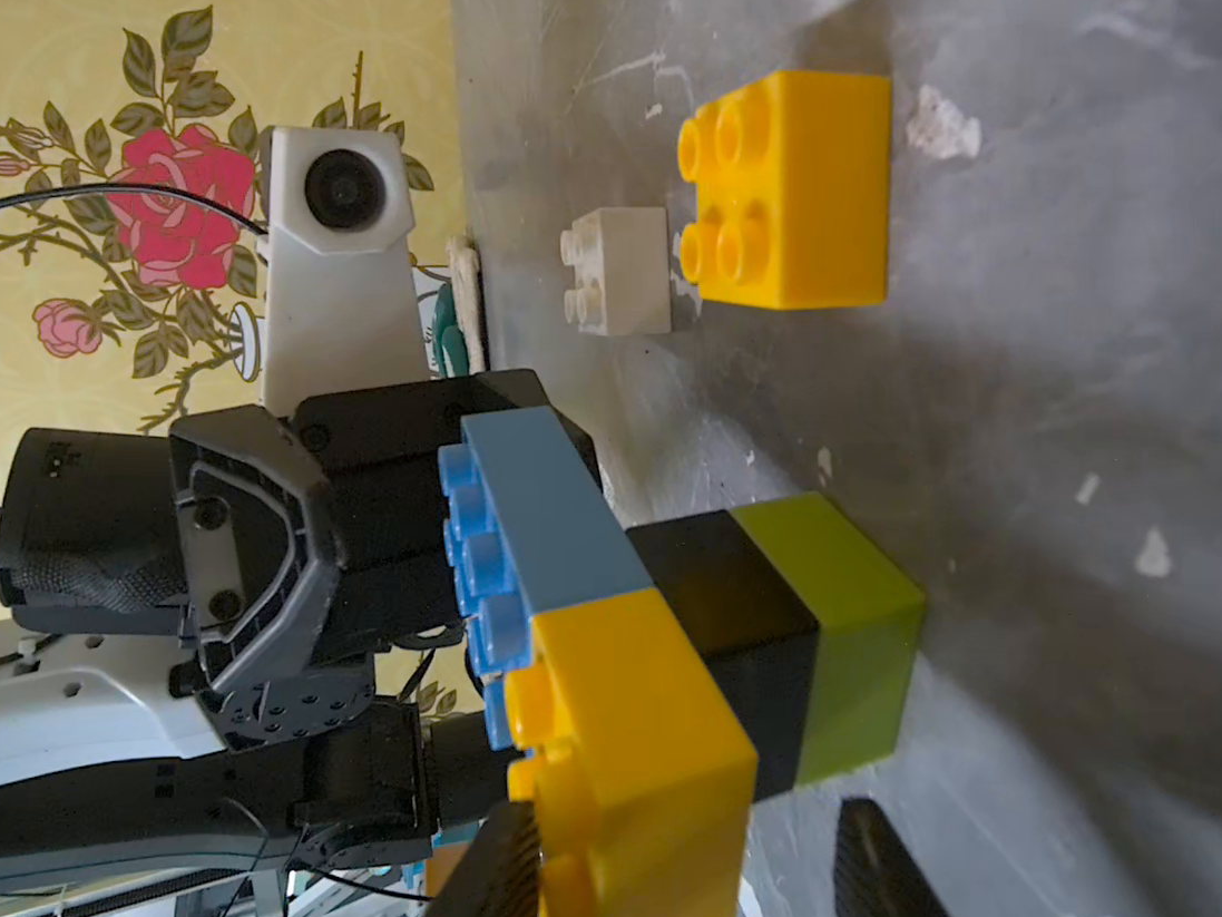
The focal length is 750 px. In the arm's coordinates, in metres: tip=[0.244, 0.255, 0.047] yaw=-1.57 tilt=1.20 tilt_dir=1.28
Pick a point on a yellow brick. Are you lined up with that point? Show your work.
Yellow brick: at (646, 753)
Where the gripper would land if lowered straight down: (955, 757)
Gap right in the image ≈ 0.006 m (measured in the arm's xy plane; from this camera angle, the point appears left of the landing spot)
Gap up in the image ≈ 0.017 m
Image right, in the arm's axes = (cos(yaw), sin(yaw)) = (cos(-1.57), sin(-1.57)) = (0.001, -1.000)
Image up, in the arm's axes = (-sin(yaw), cos(yaw)) = (1.000, 0.001)
Move = gap right × image right + gap up × image up = 0.006 × (0.001, -1.000) + 0.017 × (1.000, 0.001) = (0.017, -0.006) m
Target = tip + move = (0.244, 0.255) + (0.017, -0.006) = (0.261, 0.249) m
Length of the move = √(0.017² + (-0.006)²) = 0.018 m
Lined up (within 0.02 m)? 0.018 < 0.02, so yes
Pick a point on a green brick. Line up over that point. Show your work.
Green brick: at (851, 641)
Where the gripper would land if lowered straight down: (955, 757)
Gap right in the image ≈ -0.009 m
Gap up in the image ≈ 0.015 m
Image right, in the arm's axes = (cos(yaw), sin(yaw)) = (cos(-1.57), sin(-1.57)) = (0.001, -1.000)
Image up, in the arm's axes = (-sin(yaw), cos(yaw)) = (1.000, 0.001)
Move = gap right × image right + gap up × image up = -0.009 × (0.001, -1.000) + 0.015 × (1.000, 0.001) = (0.015, 0.009) m
Target = tip + move = (0.244, 0.255) + (0.015, 0.009) = (0.259, 0.264) m
Length of the move = √(0.015² + 0.009²) = 0.017 m
Lined up to begin with (within 0.02 m)? 0.017 < 0.02, so yes
